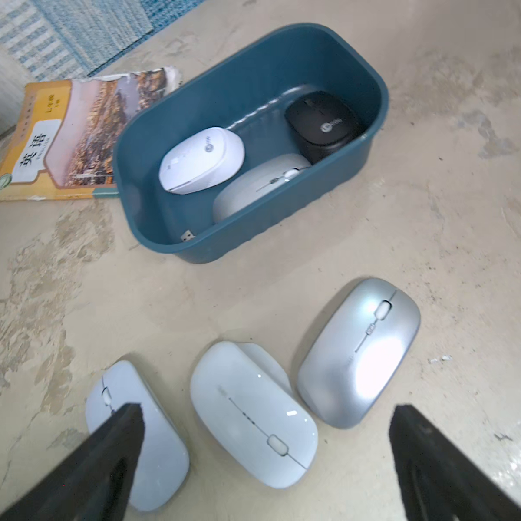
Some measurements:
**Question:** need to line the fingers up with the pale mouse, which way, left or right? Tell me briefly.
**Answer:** Hmm, left.

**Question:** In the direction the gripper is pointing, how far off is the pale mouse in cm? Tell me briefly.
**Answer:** 7.6 cm.

